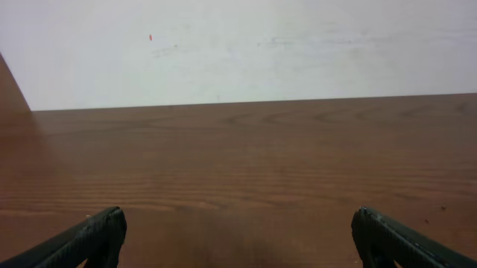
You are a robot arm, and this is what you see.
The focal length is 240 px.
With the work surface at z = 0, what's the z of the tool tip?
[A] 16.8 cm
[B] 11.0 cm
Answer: A
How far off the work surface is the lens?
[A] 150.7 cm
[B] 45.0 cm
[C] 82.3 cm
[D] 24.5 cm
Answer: D
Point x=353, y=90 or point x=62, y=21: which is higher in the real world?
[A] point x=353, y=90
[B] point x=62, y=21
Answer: B
